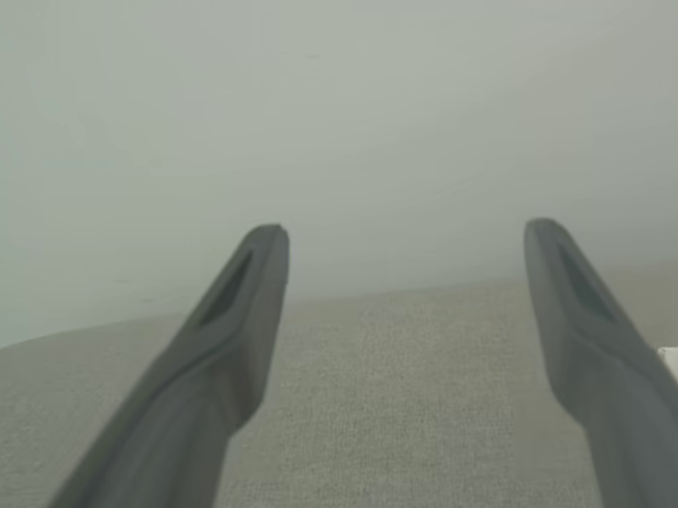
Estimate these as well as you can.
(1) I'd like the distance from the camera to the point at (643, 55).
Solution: 52.6cm
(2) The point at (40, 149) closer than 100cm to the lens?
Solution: yes
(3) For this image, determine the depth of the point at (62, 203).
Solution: 70.5cm
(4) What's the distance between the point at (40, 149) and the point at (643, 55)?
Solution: 63.3cm
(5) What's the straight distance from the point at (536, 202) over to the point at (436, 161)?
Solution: 11.7cm
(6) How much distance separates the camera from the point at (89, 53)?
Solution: 61.8cm
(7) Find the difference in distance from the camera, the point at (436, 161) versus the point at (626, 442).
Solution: 54.6cm
